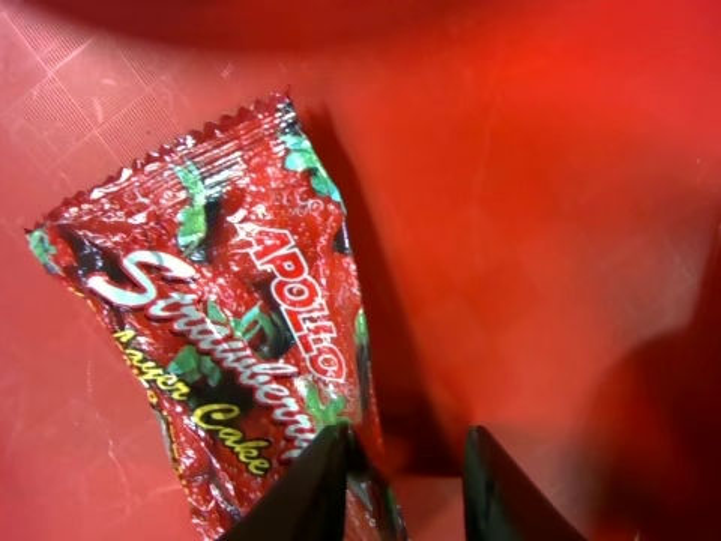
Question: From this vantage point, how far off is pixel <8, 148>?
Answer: About 0.097 m from the camera.

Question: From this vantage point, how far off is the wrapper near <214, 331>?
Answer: About 0.089 m from the camera.

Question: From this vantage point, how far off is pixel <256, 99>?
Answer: About 0.090 m from the camera.

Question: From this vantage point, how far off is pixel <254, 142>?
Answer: About 0.084 m from the camera.

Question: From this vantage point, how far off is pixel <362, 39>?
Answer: About 0.088 m from the camera.

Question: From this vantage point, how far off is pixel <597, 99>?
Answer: About 0.086 m from the camera.

